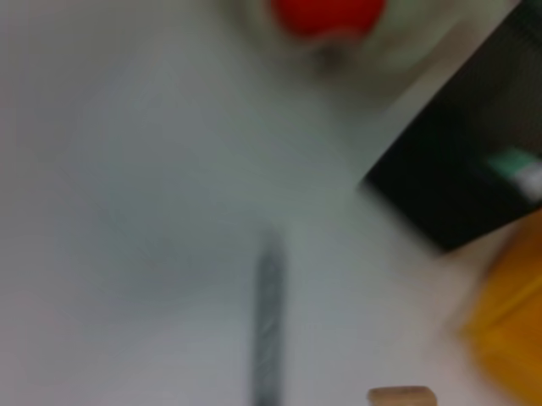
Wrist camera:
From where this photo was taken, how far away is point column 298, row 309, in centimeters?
It's about 32.2 centimeters away.
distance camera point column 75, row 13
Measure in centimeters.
Around 36.3 centimeters.
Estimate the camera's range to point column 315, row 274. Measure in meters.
It's roughly 0.331 meters from the lens.
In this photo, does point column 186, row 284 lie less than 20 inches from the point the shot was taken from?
yes
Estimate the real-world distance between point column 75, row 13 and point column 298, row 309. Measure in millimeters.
approx 256 millimeters
